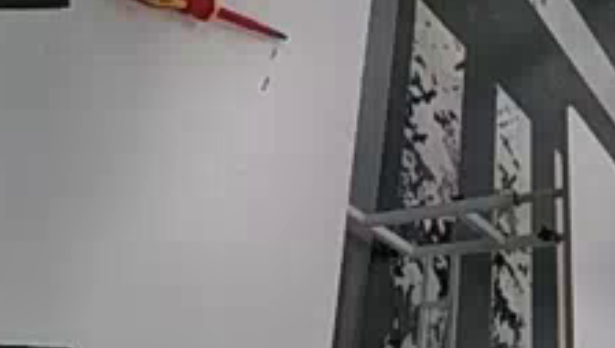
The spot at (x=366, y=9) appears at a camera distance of 2.4 ft.
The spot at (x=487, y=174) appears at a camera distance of 8.8 ft.
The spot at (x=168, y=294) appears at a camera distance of 1.5 ft.
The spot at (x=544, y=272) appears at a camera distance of 9.7 ft.
